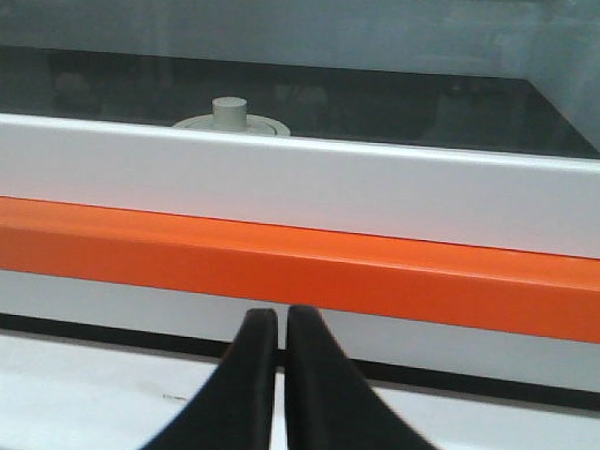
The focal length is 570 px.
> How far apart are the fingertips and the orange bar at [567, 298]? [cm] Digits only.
14.7
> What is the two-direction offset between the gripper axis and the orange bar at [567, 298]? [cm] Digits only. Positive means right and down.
10.9, 4.0
